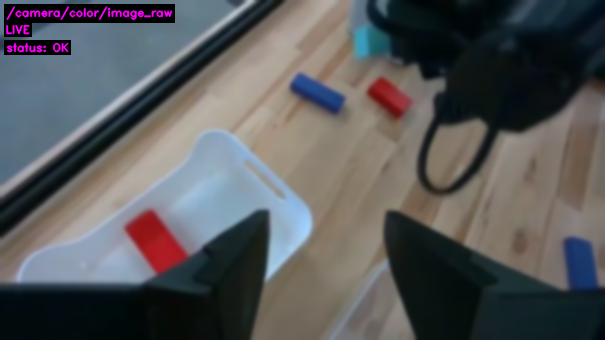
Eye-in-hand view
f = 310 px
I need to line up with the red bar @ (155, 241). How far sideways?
left by 15.3 cm

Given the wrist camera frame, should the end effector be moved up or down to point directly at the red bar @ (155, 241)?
down

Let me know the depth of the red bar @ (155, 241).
about 29.0 cm

